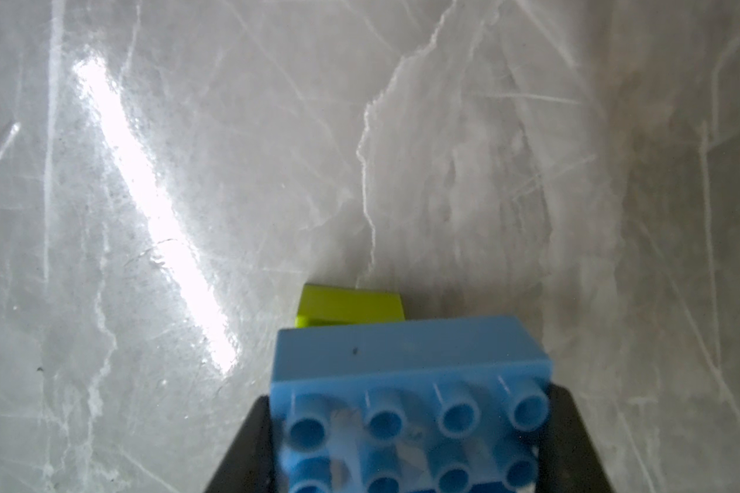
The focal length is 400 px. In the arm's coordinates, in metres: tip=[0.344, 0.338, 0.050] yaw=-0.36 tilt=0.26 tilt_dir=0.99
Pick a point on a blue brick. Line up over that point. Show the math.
Blue brick: at (411, 356)
Spot straight below the gripper: (366, 420)
Error right in the image ~ 0.009 m
Error up in the image ~ 0.017 m
Image right, in the arm's axes = (cos(yaw), sin(yaw)) = (cos(-0.36), sin(-0.36)) = (0.936, -0.352)
Image up, in the arm's axes = (-sin(yaw), cos(yaw)) = (0.352, 0.936)
Move = error right * image right + error up * image up = 0.009 * (0.936, -0.352) + 0.017 * (0.352, 0.936) = (0.014, 0.013) m
New position = tip + move = (0.344, 0.338) + (0.014, 0.013) = (0.358, 0.351) m
Distance to move = sqrt(0.014**2 + 0.013**2) = 0.019 m
Lined up before moving (within 0.02 m)? 0.019 < 0.02, so yes
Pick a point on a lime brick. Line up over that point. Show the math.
Lime brick: at (350, 303)
Spot straight below the gripper: (366, 420)
Error right in the image ~ -0.004 m
Error up in the image ~ 0.013 m
Image right, in the arm's axes = (cos(yaw), sin(yaw)) = (cos(-0.36), sin(-0.36)) = (0.936, -0.352)
Image up, in the arm's axes = (-sin(yaw), cos(yaw)) = (0.352, 0.936)
Move = error right * image right + error up * image up = -0.004 * (0.936, -0.352) + 0.013 * (0.352, 0.936) = (0.001, 0.014) m
New position = tip + move = (0.344, 0.338) + (0.001, 0.014) = (0.345, 0.352) m
Distance to move = sqrt(0.001**2 + 0.014**2) = 0.014 m
Lined up before moving (within 0.02 m)? 0.014 < 0.02, so yes
